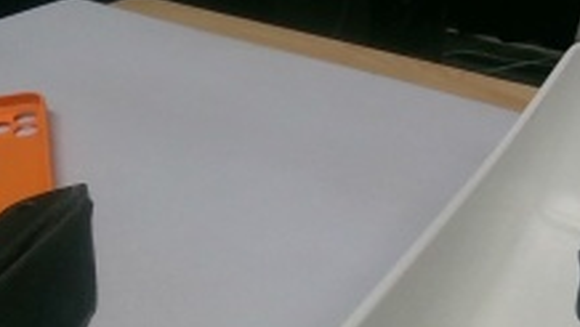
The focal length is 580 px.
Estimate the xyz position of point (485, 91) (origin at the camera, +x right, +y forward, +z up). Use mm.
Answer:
(167, 501, 61)

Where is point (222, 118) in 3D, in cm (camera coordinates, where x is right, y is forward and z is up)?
(-4.9, 42.1, 3.3)

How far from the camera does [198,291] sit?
27.4 cm

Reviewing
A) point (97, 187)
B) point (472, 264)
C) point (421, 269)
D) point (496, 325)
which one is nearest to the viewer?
point (421, 269)

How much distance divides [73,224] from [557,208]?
29.5 cm

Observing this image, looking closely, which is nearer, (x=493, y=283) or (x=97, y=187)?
(x=493, y=283)

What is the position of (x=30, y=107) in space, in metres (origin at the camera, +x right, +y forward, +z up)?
(-0.192, 0.424, 0.041)

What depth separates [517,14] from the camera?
6.813 ft

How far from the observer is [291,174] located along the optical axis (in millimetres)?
360

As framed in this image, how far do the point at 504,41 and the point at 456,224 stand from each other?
2196mm

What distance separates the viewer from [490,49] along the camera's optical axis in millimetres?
2191

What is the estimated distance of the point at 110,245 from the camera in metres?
0.302

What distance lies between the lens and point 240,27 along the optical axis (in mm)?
629

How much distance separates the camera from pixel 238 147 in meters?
0.387

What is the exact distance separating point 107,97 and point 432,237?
0.352m

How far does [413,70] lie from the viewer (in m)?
0.540

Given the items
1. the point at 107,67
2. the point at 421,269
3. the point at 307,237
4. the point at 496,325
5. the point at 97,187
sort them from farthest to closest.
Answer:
the point at 107,67 → the point at 97,187 → the point at 307,237 → the point at 496,325 → the point at 421,269

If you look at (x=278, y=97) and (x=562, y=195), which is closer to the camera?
(x=562, y=195)

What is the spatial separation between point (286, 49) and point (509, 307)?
37.3 centimetres

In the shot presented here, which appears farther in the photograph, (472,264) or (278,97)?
(278,97)

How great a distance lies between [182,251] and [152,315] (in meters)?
0.045

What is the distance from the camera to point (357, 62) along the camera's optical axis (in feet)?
1.817

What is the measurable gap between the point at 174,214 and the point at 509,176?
182 millimetres
